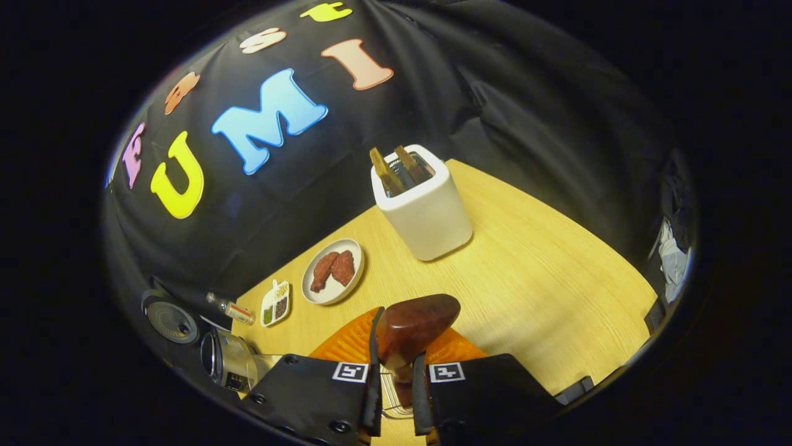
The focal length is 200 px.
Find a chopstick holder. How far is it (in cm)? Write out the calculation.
Position in the image: (427, 214)
Edges: (387, 219), (455, 184)
Span in pixels = sqrt((455 - 387)^2 + (219 - 184)^2) = 76 px
Real span ≈ 11.8 cm
Depth = focal length * real span / span in pixels = 200 * 11.8 / 76 = 31.1 cm
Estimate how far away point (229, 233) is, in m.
0.58
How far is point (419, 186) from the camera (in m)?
0.28
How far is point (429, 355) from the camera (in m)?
0.08
